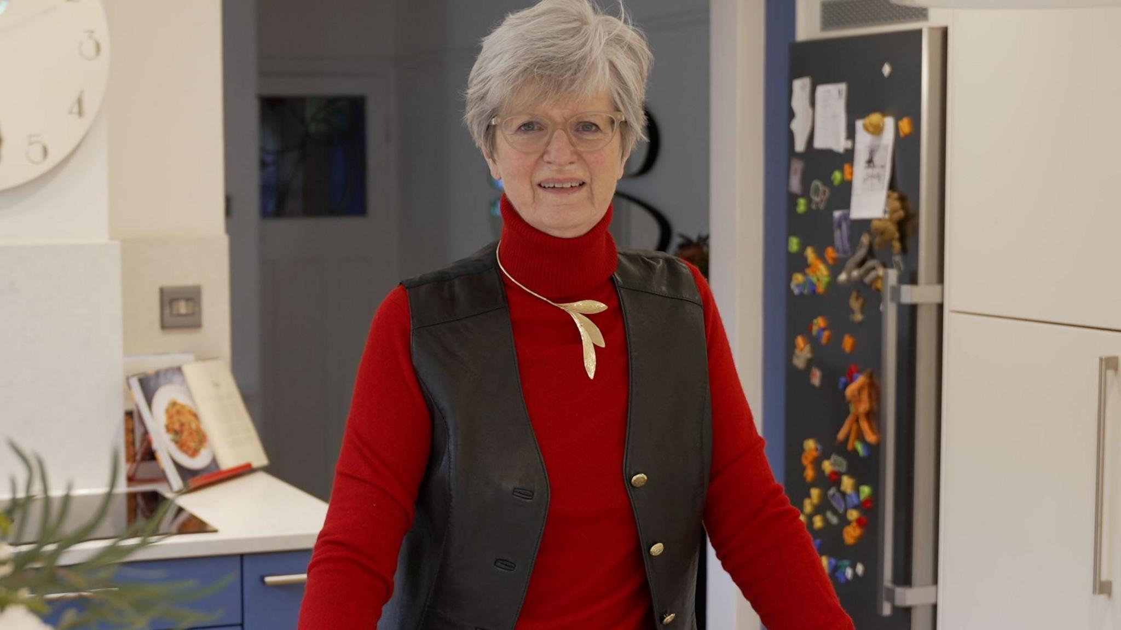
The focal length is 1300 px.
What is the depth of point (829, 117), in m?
3.357
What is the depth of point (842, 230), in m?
3.338
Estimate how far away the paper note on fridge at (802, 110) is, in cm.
349.6
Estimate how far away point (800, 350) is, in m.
3.537
